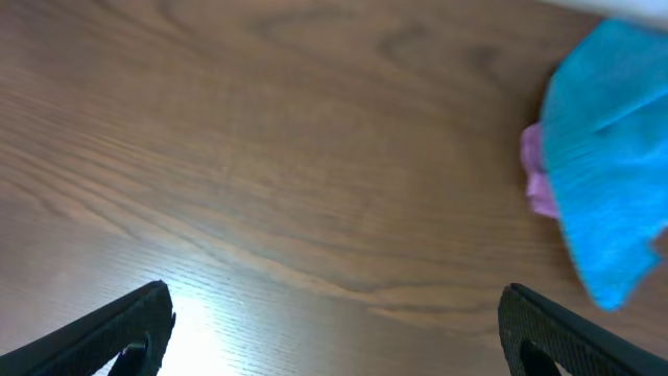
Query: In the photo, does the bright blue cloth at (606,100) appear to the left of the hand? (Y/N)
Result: N.
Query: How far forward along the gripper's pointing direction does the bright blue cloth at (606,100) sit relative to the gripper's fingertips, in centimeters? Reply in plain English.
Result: Depth-wise, along the approach, the bright blue cloth at (606,100) lies in front of the fingers by 22.4 cm.
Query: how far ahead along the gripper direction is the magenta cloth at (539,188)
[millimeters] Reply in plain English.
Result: Measured along the approach axis, the fingertips are short of the magenta cloth at (539,188) by 213 mm.
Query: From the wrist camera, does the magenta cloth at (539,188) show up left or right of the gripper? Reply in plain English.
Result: The magenta cloth at (539,188) lies to the gripper's right.
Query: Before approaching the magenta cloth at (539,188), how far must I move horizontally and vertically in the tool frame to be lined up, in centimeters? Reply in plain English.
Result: In gripper coordinates, pointing the fingers straight at the magenta cloth at (539,188) calls for a shift of 19.2 cm right and 6.0 cm down.
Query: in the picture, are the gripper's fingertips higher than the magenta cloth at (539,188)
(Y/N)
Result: N.
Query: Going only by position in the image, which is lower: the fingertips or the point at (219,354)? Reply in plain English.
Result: In the image, the point at (219,354) appears lower than the fingertips.
